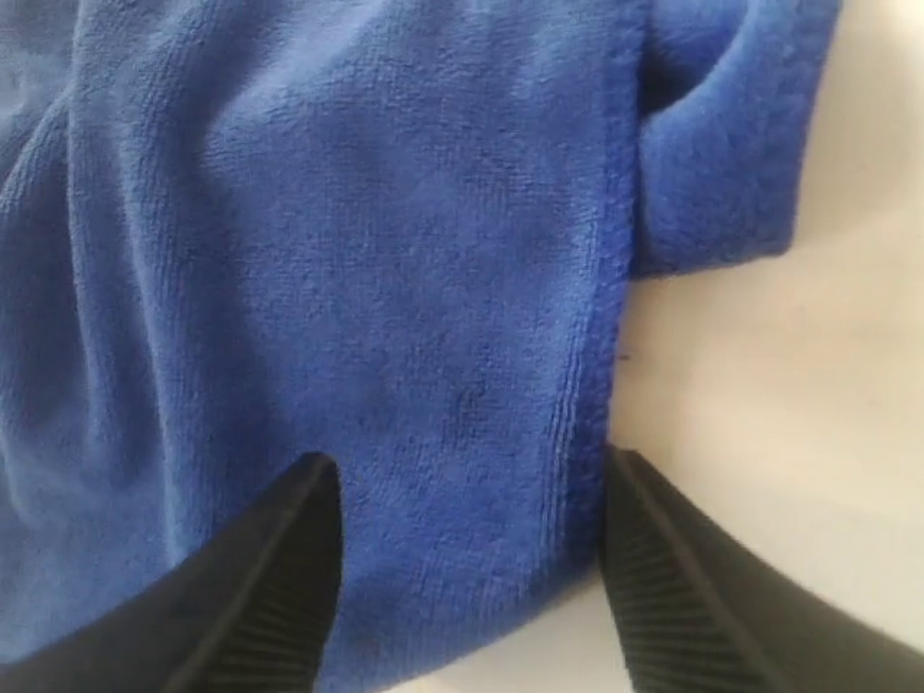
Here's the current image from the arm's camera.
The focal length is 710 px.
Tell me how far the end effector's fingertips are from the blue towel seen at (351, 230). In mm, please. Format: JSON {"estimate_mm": 53}
